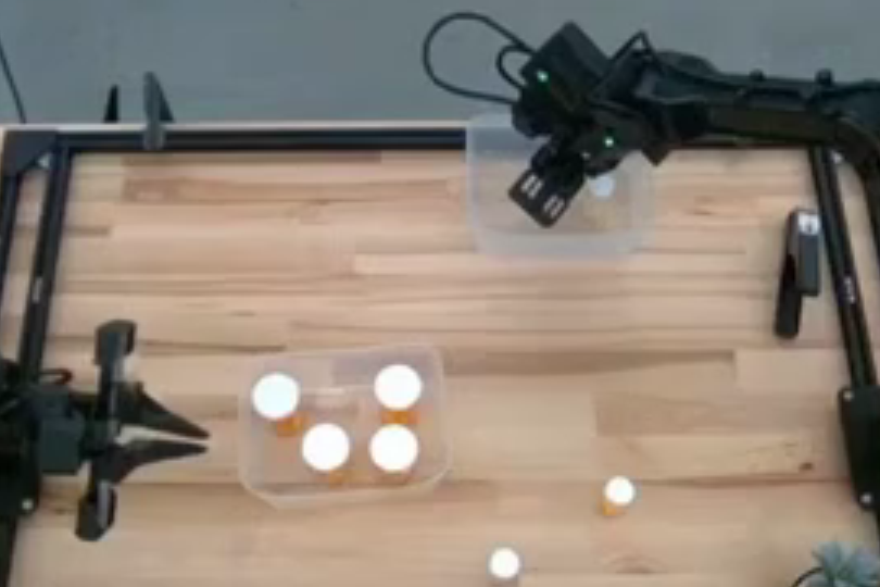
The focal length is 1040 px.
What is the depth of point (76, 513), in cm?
85.6
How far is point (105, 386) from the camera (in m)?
0.86
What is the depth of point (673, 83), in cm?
86.5
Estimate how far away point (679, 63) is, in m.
0.88
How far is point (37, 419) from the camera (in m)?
0.85
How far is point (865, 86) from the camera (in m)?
0.76
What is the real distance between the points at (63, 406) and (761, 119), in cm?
58.4
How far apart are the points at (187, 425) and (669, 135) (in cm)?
47.6
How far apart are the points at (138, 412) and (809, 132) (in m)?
0.58
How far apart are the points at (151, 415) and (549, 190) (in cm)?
43.8
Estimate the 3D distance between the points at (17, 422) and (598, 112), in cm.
55.4
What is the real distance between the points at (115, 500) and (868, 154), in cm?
67.5
